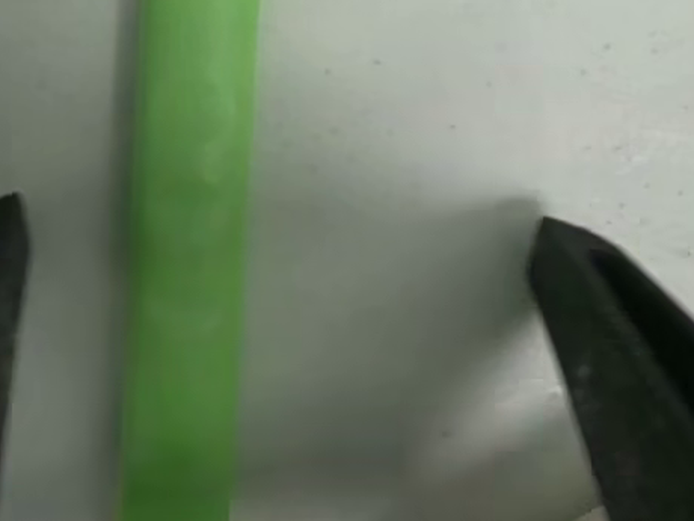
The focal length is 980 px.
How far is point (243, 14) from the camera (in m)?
0.119
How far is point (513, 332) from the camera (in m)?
0.132
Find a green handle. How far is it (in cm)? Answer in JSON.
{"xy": [195, 3], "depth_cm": 11.8}
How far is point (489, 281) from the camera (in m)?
0.130
